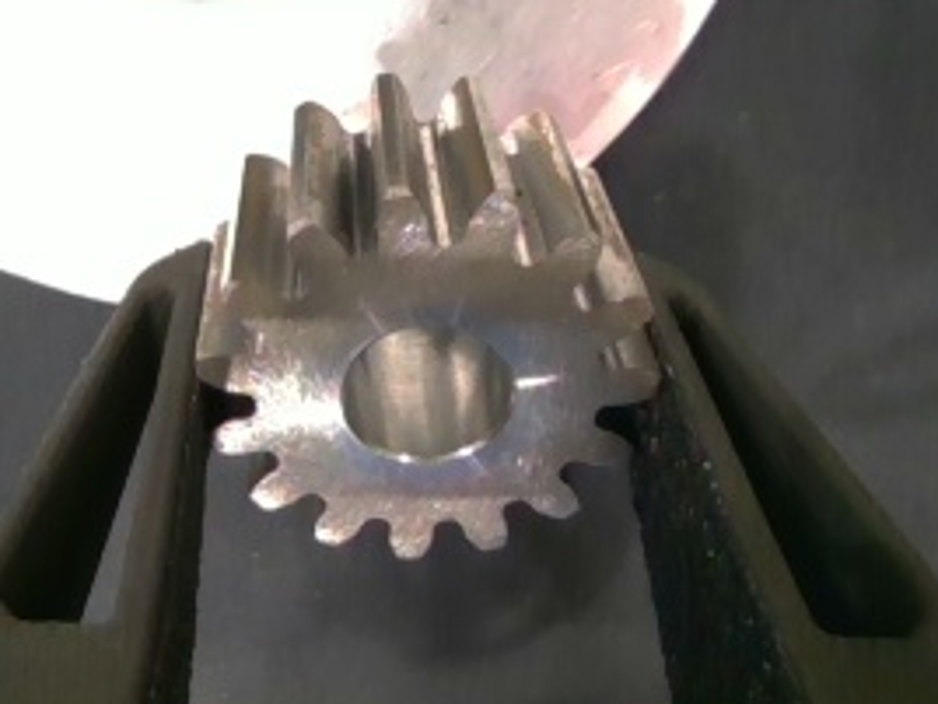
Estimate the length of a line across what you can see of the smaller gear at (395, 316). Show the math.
True span ≈ 3.9 cm
Edges: (204, 316), (649, 316)
Apparent span = 649 - 204 = 445 px
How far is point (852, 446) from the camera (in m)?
0.185
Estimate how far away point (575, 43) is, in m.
0.146
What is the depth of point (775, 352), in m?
0.176
